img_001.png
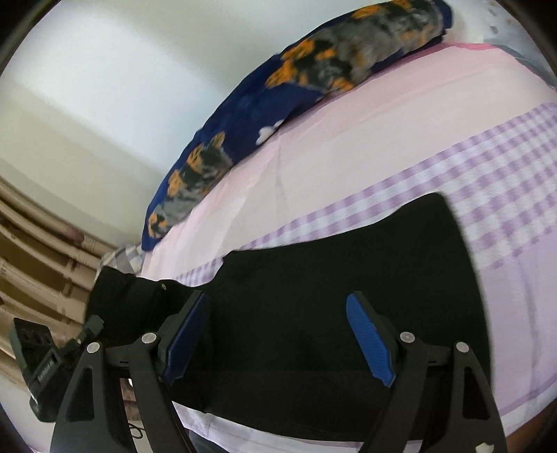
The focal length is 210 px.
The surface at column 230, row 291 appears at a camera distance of 28 cm.
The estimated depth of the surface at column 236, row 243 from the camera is 34 cm.
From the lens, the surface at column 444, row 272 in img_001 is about 13 cm away.
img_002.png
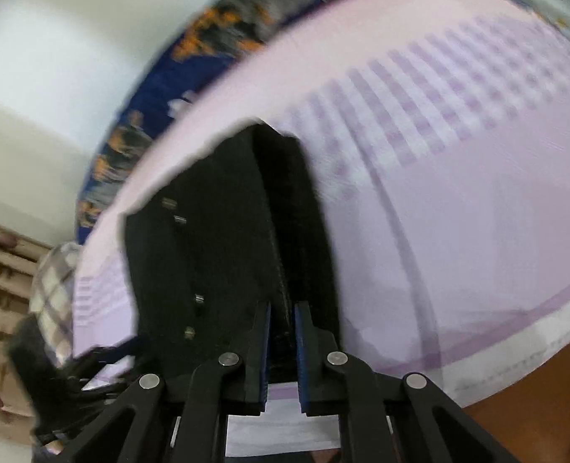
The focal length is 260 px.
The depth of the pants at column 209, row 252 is 16 cm.
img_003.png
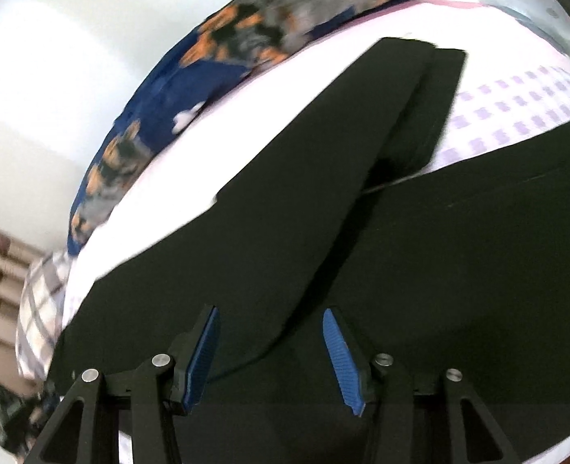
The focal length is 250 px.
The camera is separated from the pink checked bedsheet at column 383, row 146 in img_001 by 23 cm.
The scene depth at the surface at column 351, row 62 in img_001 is 27 cm.
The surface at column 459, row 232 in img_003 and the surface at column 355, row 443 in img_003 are 13 cm apart.
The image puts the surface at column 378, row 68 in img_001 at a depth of 28 cm.
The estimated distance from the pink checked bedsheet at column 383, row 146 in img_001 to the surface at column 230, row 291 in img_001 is 28 cm.
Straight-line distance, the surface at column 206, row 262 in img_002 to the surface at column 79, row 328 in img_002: 60 cm.
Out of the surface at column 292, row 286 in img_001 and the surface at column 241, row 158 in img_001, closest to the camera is the surface at column 292, row 286 in img_001.
